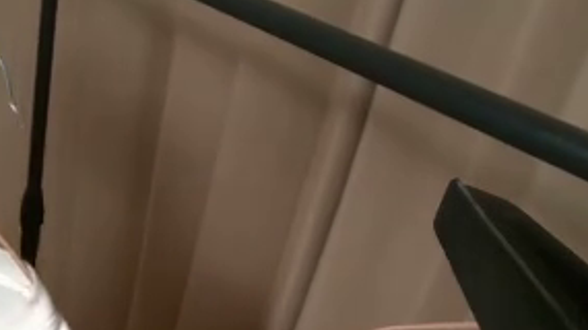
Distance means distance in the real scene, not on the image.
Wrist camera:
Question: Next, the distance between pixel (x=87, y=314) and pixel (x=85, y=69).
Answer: ~52.8 centimeters

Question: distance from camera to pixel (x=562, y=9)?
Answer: ~66.6 centimeters

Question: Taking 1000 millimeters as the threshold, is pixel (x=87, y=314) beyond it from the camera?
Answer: yes

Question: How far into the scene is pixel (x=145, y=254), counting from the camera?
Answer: ~117.7 centimeters

